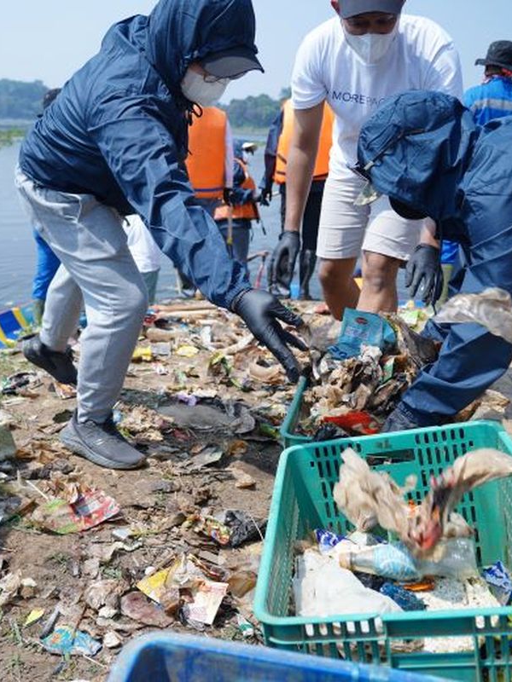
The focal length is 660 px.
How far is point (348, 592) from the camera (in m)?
1.629
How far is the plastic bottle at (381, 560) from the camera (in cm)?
175.7
